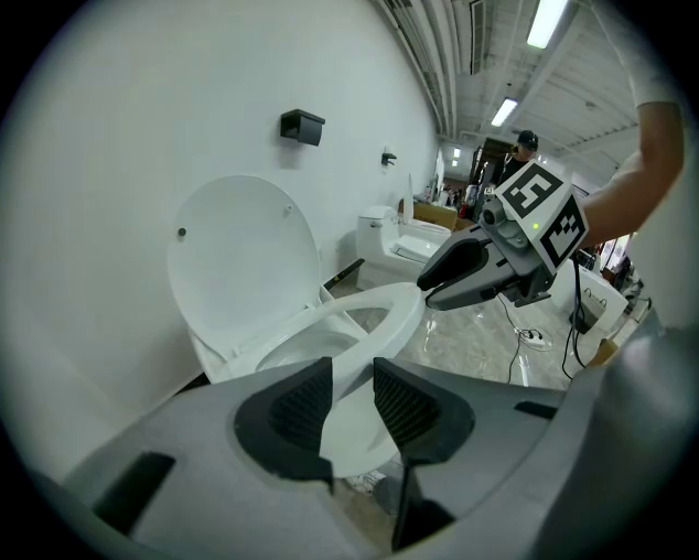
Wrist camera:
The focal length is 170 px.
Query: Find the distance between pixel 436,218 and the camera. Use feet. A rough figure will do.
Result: 7ft
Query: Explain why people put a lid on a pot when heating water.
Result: A lid traps heat and steam, so the water boils faster.
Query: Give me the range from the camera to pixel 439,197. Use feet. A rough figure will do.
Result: 17ft
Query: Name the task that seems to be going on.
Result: Raising or lowering a toilet seat
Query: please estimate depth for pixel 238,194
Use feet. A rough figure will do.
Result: 1ft
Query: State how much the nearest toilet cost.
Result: Can't tell from a photo
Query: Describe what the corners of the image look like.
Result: Dark, from the fisheye lens
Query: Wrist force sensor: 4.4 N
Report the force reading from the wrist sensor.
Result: 4.4 N
